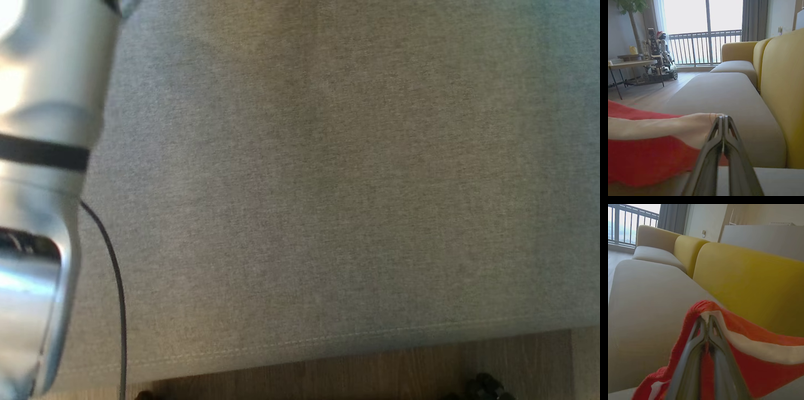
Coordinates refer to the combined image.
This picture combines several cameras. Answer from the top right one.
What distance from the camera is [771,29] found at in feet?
7.06

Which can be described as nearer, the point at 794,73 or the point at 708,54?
the point at 794,73

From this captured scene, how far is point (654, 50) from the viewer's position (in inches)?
97.95

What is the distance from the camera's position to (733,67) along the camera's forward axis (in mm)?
1550

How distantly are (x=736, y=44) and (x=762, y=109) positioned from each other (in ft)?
6.41

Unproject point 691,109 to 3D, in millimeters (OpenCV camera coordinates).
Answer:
(-66, 50, 624)

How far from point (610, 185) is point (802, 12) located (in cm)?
154.5

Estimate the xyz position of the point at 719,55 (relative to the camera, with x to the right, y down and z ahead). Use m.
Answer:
(0.324, -1.023, 3.228)

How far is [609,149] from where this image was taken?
7.71 inches

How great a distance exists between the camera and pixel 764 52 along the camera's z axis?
1123mm

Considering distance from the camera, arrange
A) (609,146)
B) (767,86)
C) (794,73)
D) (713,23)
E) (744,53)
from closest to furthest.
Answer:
(609,146) < (794,73) < (767,86) < (744,53) < (713,23)

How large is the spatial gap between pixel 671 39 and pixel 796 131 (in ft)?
11.92

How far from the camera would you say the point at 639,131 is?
6.29 inches

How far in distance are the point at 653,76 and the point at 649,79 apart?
100 mm

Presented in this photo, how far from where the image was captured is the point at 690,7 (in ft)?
10.29

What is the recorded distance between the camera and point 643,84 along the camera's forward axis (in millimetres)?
2547

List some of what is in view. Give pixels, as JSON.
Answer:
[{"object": "garment", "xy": [615, 155]}]
